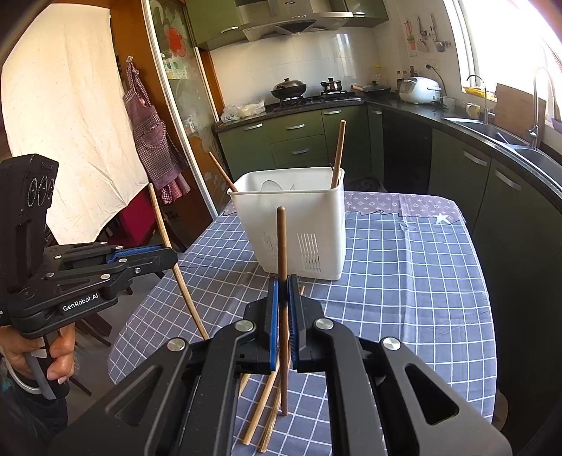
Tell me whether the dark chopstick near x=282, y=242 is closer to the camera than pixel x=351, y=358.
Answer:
No.
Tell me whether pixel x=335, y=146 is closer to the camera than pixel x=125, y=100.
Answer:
No.
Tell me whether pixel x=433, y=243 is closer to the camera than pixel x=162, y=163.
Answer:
Yes.
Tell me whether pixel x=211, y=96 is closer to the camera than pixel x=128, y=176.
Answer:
No.
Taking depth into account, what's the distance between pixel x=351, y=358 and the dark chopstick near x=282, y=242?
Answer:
Around 7.4 cm.
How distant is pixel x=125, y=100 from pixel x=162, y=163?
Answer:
Around 52.1 cm.
